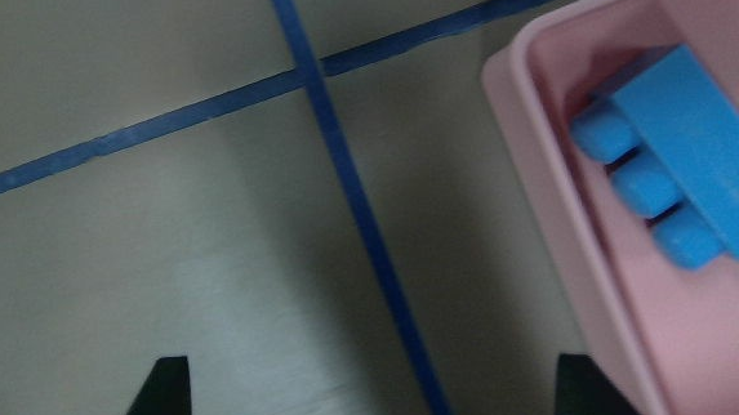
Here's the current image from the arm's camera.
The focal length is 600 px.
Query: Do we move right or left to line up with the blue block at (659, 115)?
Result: From what I can see, right.
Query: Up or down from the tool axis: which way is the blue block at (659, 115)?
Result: Go up.
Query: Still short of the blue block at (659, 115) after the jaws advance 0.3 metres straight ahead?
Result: No.
